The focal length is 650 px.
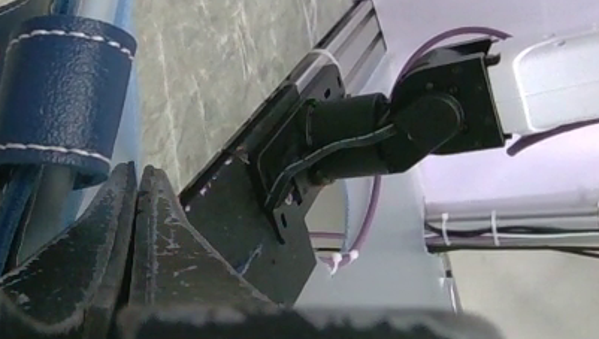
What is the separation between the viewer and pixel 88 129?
0.356 ft

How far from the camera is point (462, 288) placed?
40.55 inches

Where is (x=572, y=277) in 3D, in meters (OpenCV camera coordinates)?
(0.375, 0.147, 1.017)

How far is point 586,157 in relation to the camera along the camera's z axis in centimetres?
78.9

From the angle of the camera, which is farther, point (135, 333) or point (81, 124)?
point (81, 124)

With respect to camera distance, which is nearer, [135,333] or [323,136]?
[135,333]

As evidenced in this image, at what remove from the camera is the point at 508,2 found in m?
0.714

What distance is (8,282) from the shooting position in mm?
78

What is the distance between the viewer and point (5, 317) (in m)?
0.036

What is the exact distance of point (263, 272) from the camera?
43.9 cm

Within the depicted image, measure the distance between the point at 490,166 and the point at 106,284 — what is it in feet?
2.573

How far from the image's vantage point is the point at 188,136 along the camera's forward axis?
15.07 inches

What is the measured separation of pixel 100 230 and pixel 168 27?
11.57 inches

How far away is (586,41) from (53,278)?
0.397 m

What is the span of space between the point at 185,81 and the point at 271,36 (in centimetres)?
14.0

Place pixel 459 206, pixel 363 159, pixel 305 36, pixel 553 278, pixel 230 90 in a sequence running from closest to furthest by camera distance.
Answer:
pixel 230 90 → pixel 363 159 → pixel 305 36 → pixel 459 206 → pixel 553 278

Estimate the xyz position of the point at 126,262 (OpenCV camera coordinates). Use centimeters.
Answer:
(-2.4, 1.3, 8.8)

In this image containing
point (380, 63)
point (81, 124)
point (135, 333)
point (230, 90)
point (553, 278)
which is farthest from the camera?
point (553, 278)

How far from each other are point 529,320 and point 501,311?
0.135 feet

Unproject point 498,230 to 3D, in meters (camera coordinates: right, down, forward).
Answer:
(0.222, 0.067, 0.812)

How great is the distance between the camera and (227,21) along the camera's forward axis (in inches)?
17.44

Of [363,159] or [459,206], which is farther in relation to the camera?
[459,206]

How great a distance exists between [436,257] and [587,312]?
0.301m
